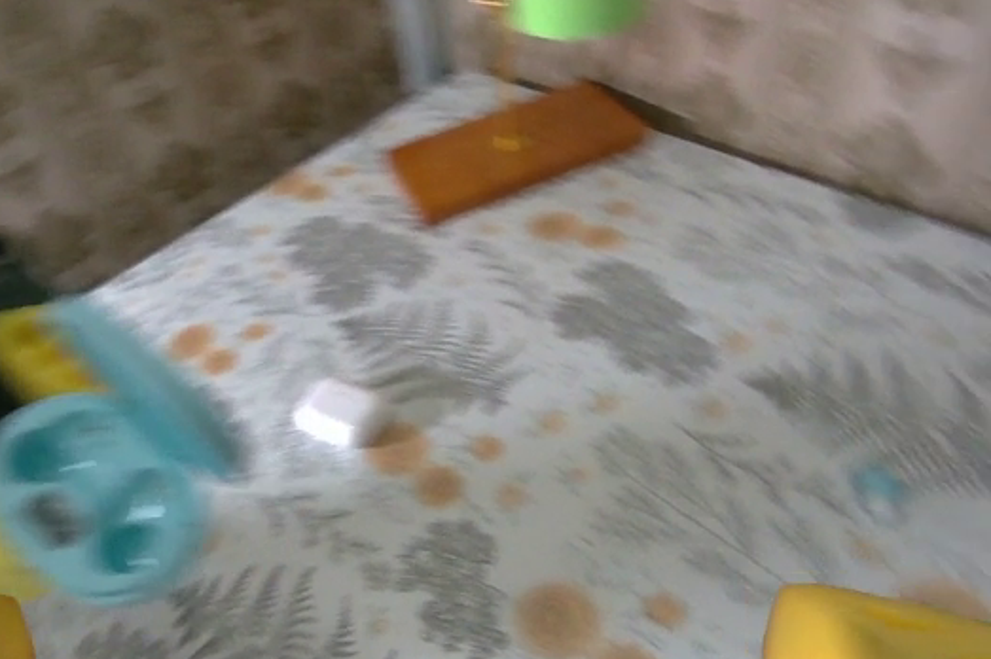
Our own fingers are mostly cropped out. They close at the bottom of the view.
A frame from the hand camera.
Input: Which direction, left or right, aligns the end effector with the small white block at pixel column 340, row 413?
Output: Left, as far as I can tell.
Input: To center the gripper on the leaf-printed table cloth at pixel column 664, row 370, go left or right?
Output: Easy: right.
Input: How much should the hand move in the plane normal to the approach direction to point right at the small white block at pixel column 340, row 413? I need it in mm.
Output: To line the gripper up with the small white block at pixel column 340, row 413 in its own frame, it should move 31 mm to the left and 170 mm down.
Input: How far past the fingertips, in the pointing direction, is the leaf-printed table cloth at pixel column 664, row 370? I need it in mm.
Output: 349 mm from the fingertips.
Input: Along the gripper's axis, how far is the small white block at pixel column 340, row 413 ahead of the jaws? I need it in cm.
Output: Still 34.5 cm.
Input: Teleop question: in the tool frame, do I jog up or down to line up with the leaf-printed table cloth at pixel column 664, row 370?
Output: You'd move down.
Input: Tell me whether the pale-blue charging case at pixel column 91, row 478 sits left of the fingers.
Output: yes
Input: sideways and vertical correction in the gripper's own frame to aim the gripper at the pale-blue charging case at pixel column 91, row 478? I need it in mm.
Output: The gripper should go 71 mm to the left and 30 mm down.
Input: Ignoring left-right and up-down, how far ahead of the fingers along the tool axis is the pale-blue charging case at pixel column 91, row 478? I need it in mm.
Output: Approximately 75 mm.
